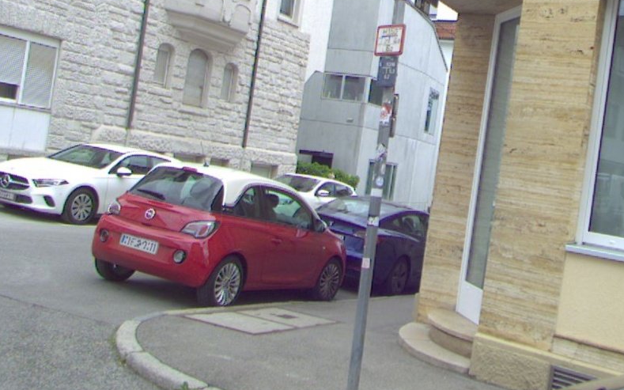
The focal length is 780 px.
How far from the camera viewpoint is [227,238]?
844 centimetres

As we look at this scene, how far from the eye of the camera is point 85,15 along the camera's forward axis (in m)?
18.2

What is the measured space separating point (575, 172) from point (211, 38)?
16668mm

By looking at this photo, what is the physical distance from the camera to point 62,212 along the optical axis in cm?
1357

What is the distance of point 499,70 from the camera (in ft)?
24.2

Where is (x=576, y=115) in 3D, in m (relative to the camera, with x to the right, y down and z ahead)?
(2.04, -0.58, 5.80)

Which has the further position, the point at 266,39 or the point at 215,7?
the point at 266,39

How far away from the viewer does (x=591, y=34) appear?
5.75 meters

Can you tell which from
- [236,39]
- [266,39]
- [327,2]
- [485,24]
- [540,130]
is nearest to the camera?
[540,130]

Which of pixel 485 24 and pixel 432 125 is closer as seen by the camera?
pixel 485 24

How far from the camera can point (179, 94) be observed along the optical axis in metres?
21.0

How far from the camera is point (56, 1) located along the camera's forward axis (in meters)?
17.5

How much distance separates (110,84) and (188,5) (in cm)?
292

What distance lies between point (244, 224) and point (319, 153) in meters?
23.4

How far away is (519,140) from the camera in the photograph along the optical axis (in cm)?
609

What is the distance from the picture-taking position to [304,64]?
84.0 ft

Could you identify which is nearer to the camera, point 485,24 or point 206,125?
point 485,24

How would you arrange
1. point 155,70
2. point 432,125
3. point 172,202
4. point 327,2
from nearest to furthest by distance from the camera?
1. point 172,202
2. point 155,70
3. point 327,2
4. point 432,125

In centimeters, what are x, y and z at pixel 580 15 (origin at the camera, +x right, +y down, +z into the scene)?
(207, -133, 580)

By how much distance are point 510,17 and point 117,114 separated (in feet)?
45.4

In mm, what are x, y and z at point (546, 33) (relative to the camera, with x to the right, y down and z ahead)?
(1866, -1226, 5977)

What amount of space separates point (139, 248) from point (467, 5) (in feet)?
13.7

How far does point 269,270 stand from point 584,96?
15.0ft
